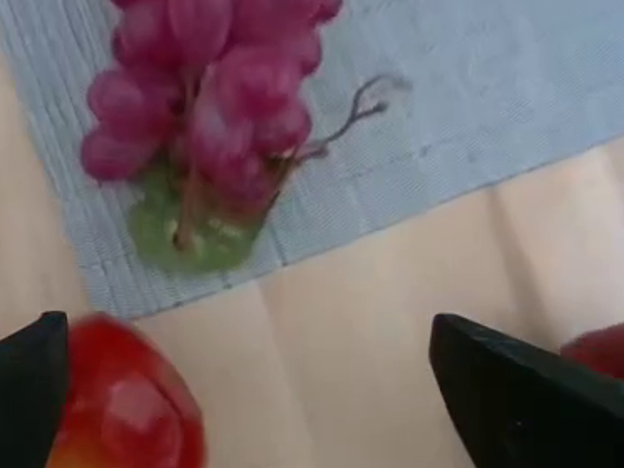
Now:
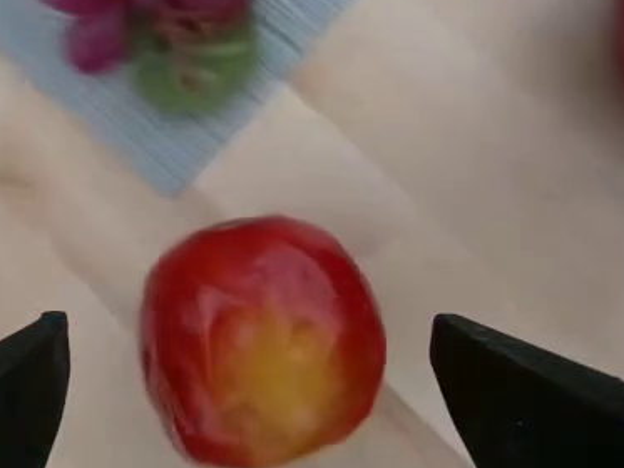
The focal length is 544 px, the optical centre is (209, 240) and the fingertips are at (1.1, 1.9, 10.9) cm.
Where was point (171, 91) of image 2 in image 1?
[159, 238]
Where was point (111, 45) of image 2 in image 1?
[127, 167]
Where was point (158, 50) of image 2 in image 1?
[167, 197]
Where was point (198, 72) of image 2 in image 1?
[191, 236]
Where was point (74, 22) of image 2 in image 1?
[105, 130]
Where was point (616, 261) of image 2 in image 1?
out of view
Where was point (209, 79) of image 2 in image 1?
[198, 247]
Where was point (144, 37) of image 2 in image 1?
[162, 179]
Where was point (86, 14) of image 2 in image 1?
[122, 134]
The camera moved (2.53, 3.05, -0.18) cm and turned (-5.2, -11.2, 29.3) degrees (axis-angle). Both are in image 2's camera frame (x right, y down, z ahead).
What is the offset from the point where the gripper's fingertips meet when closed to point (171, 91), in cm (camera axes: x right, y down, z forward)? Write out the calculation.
Match in image 1: (159, 238)
Lens distortion: small
With the camera's turn undone = (159, 238) rotated by (5.2, 11.2, -29.3) degrees = (254, 189)
Disparity in y = 189 - 91 = 98 px
Pixels from centre = 189 - 240 = -51 px
Depth = (focal length · move down - pixels from centre · move ahead) / disparity = (544 · 3.05 - (-51) · (-0.18)) / 98 = (1659.2 - 9.18) / 98 = 1650.02 / 98 = 16.8 cm
Right of the camera = (x - centre x) · depth / focal length = (171 - 209) · 16.8 / 544 = -1.2 cm
Down from the camera = (y - centre y) · depth / focal length = (91 - 240) · 16.8 / 544 = -4.6 cm
Offset = (right, down, depth) - fingertips = (-1.2, -4.6, 16.8) - (1.1, 1.9, 10.9) = (-2.3, -6.5, 5.9) cm
Between the fingers? no
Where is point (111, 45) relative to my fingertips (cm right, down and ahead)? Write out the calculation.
Match in image 1: (127, 167)
Lens distortion: small
With the camera's turn undone = (127, 167) rotated by (5.2, 11.2, -29.3) degrees = (192, 143)
Disparity in y = 143 - 45 = 98 px
Pixels from centre = 143 - 240 = -97 px
Depth = (focal length · move down - pixels from centre · move ahead) / disparity = (544 · 3.05 - (-97) · (-0.18)) / 98 = (1659.2 - 17.46) / 98 = 1641.74 / 98 = 16.8 cm
Right of the camera = (x - centre x) · depth / focal length = (111 - 209) · 16.8 / 544 = -3.0 cm
Down from the camera = (y - centre y) · depth / focal length = (45 - 240) · 16.8 / 544 = -6.0 cm
Offset = (right, down, depth) - fingertips = (-3.0, -6.0, 16.8) - (1.1, 1.9, 10.9) = (-4.1, -7.9, 5.9) cm
Between the fingers? no
